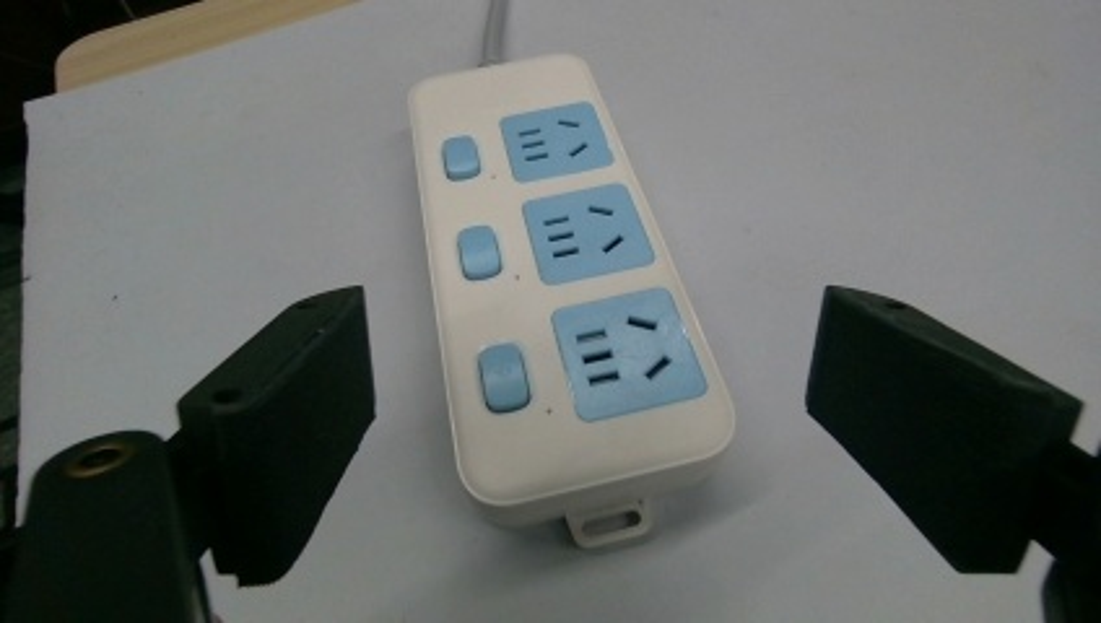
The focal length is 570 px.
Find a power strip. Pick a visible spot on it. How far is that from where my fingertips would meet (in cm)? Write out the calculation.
Where the fingertips would meet: at (601, 321), depth ≈ 11.2 cm
Power strip: at (564, 279), depth ≈ 16.1 cm
Forward = object depth - fingertip depth = 16.1 - 11.2 = 4.9 cm
Right of the fingertips ≈ -0.6 cm
Down from the fingertips ≈ -1.1 cm
Distance = sqrt(forward^2 + right^2 + down^2) = sqrt(4.9^2 + (-0.6)^2 + (-1.1)^2) = 5.1 cm
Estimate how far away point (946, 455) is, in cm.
7.5
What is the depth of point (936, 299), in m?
0.183
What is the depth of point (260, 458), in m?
0.068
